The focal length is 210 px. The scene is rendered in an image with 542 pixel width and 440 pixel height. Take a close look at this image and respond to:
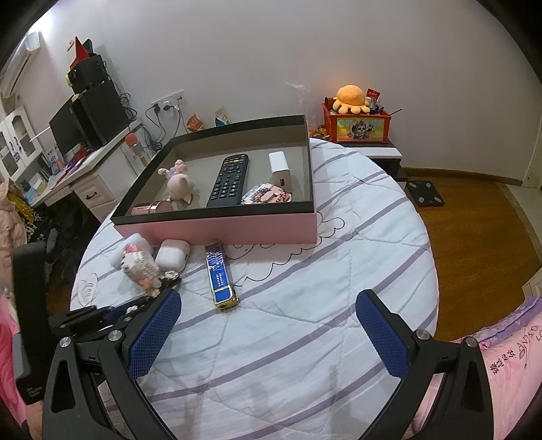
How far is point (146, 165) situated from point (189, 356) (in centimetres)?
120.2

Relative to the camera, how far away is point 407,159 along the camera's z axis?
1.180 m

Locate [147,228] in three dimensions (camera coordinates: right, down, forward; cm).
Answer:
(-15.7, -0.5, 24.2)

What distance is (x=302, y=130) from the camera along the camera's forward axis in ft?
1.132

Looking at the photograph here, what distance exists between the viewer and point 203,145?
0.388 meters

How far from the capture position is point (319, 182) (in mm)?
286

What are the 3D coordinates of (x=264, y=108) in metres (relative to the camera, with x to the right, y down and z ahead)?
(-0.018, -0.700, 1.036)

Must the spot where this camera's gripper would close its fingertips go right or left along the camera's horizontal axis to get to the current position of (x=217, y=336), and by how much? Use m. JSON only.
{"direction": "left", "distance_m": 0.047}

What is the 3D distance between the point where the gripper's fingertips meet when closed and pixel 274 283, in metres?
0.075

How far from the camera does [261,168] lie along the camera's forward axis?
33.1 centimetres

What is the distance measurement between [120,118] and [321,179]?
4.292ft

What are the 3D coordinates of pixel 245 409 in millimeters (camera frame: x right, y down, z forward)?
(-18, 147, 127)

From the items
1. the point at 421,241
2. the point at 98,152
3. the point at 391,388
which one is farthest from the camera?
the point at 98,152

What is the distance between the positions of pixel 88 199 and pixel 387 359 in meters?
1.381

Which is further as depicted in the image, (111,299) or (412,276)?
(111,299)

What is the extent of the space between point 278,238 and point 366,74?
115.9 centimetres

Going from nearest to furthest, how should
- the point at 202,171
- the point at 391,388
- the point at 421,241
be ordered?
1. the point at 391,388
2. the point at 421,241
3. the point at 202,171

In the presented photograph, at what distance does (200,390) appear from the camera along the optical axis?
0.463 feet

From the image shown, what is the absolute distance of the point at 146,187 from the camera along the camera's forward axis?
0.319m

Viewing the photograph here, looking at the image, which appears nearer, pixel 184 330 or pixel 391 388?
pixel 391 388

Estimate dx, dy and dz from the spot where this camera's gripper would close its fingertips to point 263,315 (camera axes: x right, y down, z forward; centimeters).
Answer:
(-0.5, 4.1, 5.4)

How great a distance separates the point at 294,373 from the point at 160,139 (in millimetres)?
1476

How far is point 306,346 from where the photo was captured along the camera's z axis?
0.513 feet

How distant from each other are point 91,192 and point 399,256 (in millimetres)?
1318

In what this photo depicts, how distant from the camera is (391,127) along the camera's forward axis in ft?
3.343

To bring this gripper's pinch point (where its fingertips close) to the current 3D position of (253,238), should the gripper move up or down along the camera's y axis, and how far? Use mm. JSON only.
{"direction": "up", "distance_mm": 30}

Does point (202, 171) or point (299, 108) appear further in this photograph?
point (299, 108)
